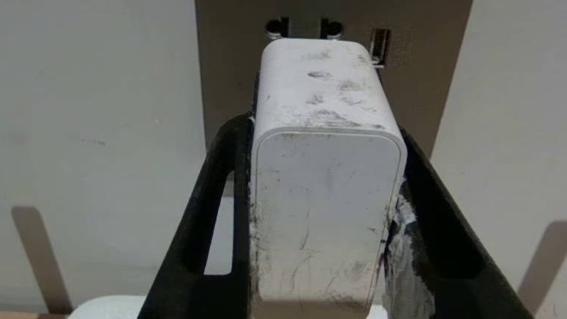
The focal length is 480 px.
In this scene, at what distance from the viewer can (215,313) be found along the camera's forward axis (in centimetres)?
7.3

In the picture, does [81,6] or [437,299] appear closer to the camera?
[437,299]

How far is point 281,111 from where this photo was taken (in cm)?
9.5

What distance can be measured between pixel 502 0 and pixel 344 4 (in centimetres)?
5.2

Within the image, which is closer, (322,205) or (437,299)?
(437,299)

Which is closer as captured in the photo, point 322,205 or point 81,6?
point 322,205

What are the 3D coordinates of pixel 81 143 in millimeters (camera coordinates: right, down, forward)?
(-80, -6, 188)

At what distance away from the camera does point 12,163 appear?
0.195 metres

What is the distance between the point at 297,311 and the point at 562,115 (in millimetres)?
127

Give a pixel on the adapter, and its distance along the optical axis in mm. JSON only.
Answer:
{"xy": [322, 192], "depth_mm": 97}

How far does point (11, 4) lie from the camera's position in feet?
0.514

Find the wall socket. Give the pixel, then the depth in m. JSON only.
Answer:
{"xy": [232, 28], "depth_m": 0.150}

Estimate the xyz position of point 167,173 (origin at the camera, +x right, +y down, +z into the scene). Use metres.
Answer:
(-0.047, 0.006, 0.195)

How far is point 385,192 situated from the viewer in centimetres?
9.7

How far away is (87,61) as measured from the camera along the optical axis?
0.550ft

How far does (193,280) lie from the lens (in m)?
0.077

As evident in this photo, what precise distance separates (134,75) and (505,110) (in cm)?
13.4

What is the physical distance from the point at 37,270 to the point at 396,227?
7.80 inches

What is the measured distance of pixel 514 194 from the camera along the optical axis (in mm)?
196
